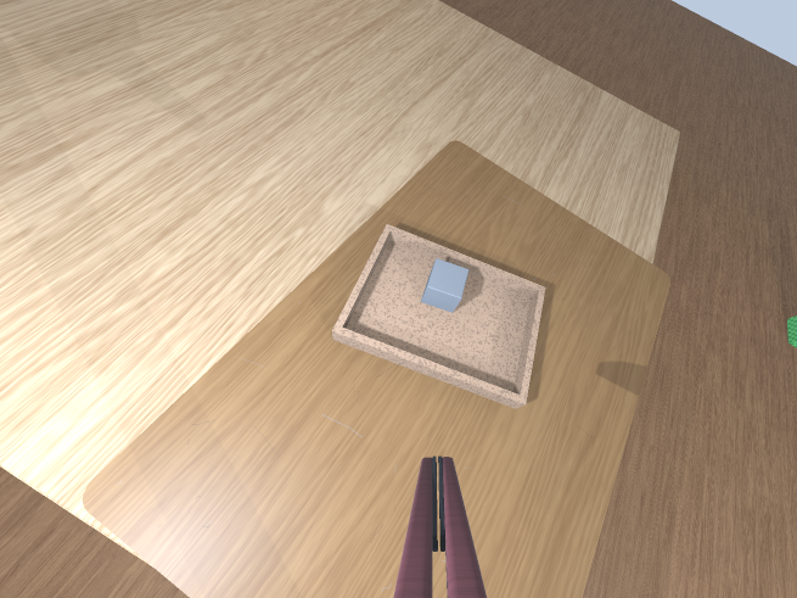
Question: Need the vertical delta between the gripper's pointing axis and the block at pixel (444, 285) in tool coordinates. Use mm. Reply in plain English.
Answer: You need 33 millimeters up.

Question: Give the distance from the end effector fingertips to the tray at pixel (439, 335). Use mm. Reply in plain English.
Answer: Distance is 235 millimeters.

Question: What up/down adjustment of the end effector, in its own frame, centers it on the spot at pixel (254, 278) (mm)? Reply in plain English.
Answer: That's 41 millimeters up, gripper frame.

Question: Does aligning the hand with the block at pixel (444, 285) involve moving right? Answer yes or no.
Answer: yes

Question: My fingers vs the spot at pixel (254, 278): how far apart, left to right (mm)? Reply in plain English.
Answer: About 195 millimeters to the left.

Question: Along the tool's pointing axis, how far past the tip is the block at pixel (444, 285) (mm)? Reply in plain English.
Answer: Something like 231 millimeters.

